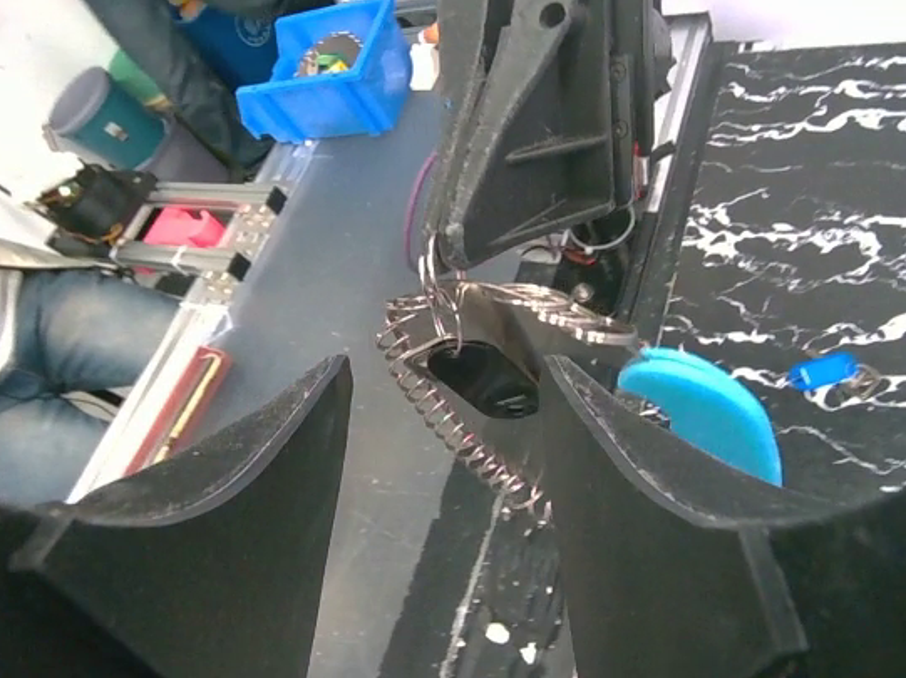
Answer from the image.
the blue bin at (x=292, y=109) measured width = 24.1 centimeters.
